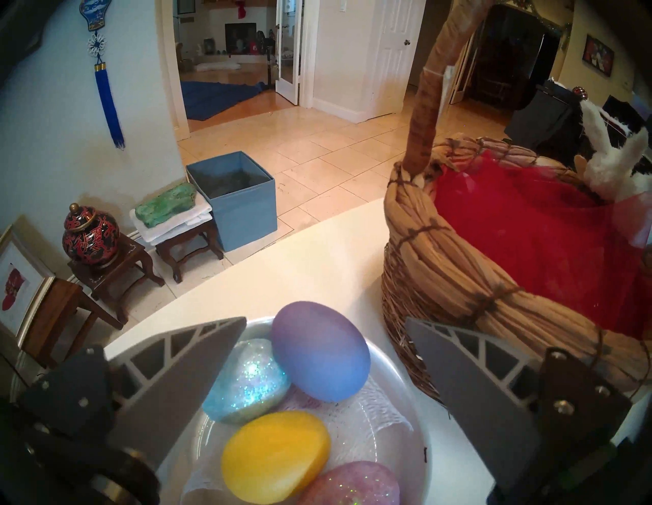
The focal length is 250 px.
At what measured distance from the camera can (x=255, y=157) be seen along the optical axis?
2007mm

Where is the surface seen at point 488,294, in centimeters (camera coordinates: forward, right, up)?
(8.3, 5.8, -1.5)

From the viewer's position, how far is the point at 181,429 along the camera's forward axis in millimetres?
66

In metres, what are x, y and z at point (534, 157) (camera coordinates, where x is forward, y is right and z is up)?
(0.196, 0.190, 0.088)

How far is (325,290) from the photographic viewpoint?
8.76 inches

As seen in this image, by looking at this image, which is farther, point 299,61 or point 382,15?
point 299,61

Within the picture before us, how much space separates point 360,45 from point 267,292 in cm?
302.9

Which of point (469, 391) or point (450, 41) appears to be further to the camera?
point (450, 41)

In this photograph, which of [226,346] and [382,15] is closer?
[226,346]

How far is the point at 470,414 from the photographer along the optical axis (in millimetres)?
67

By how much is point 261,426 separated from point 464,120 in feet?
15.017

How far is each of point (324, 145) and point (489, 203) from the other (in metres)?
2.314

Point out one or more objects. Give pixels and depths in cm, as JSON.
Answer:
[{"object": "open blue fabric box", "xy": [234, 201], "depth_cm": 108.1}, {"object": "shallow white bowl", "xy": [413, 440], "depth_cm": 10.9}, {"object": "matte purple-blue egg", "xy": [319, 351], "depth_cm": 10.5}, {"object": "blue glitter egg", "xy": [244, 384], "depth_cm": 11.4}, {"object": "pink glitter egg", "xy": [352, 482], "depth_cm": 9.0}, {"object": "yellow egg", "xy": [276, 455], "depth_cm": 9.5}]

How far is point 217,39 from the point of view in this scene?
4.169 metres

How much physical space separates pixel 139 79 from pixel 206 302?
3.582 ft

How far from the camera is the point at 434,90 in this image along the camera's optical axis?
0.354 ft

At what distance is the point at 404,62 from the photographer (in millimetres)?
2806

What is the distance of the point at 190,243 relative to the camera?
1.109 meters
